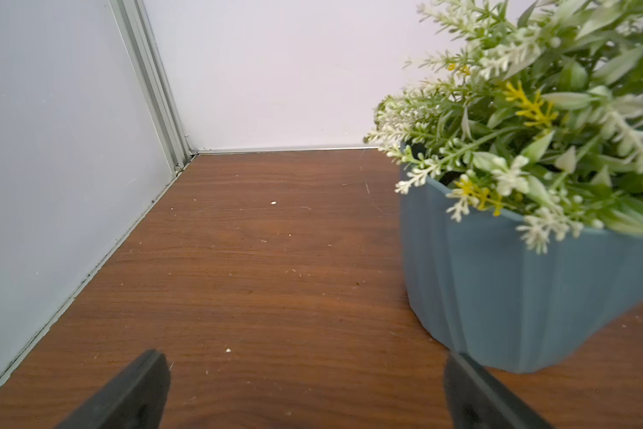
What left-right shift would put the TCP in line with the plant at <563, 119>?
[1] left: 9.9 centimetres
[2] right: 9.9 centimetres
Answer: 2
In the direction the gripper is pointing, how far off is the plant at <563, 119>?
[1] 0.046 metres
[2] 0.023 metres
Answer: 1
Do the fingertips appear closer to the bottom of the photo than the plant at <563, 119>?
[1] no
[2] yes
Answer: 2
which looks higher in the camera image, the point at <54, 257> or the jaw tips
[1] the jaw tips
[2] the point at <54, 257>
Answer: 2
